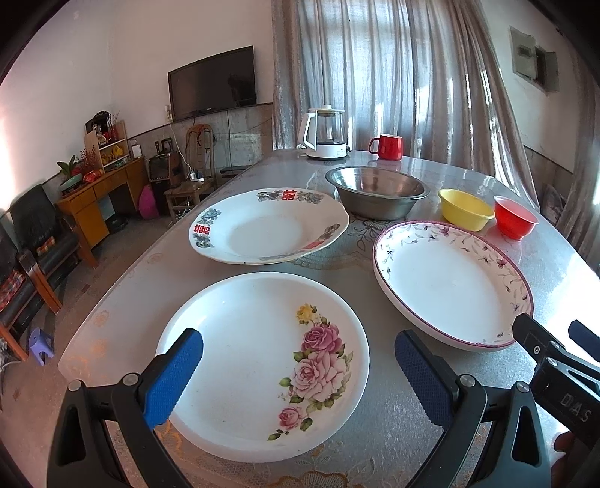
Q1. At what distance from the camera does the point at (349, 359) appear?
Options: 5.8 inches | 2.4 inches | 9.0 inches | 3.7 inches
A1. 5.8 inches

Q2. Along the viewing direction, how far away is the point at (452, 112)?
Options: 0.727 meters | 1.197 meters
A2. 1.197 meters

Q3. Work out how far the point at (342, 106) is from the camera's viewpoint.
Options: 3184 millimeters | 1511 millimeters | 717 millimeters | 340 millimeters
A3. 1511 millimeters

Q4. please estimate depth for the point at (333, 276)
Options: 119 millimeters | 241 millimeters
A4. 241 millimeters

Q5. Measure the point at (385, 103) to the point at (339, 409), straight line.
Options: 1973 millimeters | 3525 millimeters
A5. 1973 millimeters

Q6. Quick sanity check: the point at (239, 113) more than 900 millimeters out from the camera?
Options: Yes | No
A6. Yes

